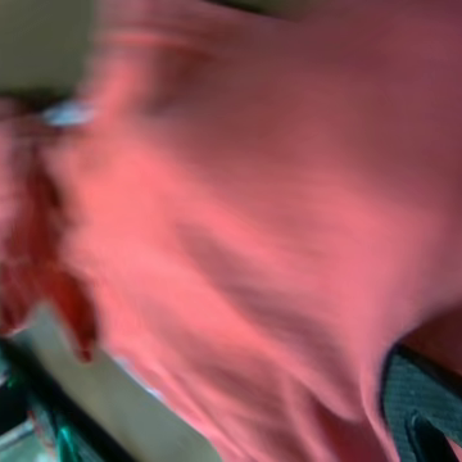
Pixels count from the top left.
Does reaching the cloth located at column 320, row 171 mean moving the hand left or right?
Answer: right
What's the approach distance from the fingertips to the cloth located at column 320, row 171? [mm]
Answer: 16
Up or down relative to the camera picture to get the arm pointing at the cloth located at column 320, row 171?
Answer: up
